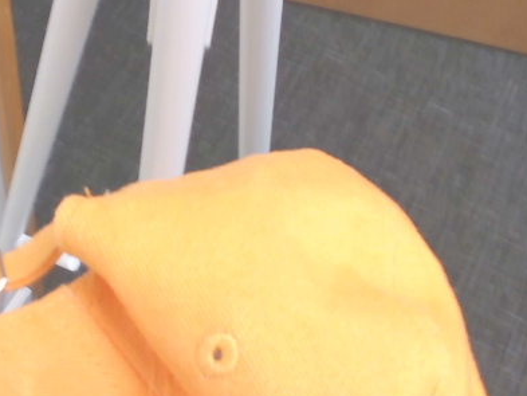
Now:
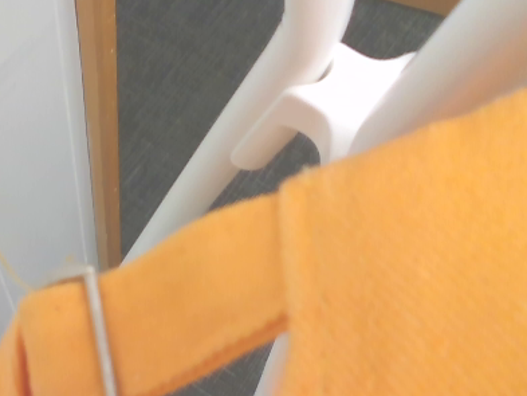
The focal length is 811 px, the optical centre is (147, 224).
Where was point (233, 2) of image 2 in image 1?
[133, 5]
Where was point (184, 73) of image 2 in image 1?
[90, 73]
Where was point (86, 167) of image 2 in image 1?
out of view
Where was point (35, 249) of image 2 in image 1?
out of view
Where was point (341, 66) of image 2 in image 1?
out of view
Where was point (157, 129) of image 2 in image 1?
[67, 128]
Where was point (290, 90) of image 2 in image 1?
out of view
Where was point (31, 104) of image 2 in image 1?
out of view
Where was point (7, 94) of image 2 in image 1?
out of view
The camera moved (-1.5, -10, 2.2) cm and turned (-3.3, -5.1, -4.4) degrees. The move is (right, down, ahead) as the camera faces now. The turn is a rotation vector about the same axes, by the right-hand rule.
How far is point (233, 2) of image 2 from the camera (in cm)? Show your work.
In image 1: (133, 5)
Lens distortion: small
Without the rotation = (133, 5) rotated by (3.3, 5.1, 4.4) degrees = (225, -44)
Disparity in y = -44 − 2 = -46 px
Pixels from centre = -44 − 224 = -268 px
Depth = (focal length × move down − pixels from centre × move ahead) / disparity = (811 × (-10) − (-268) × 2.2) / (-46) = (-8110 − (-589.6)) / (-46) = -7520.4 / (-46) = 163.5 cm
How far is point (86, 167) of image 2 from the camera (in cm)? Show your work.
In image 1: out of view, so can't triangulate
Estimated depth ≈ 95.1 cm
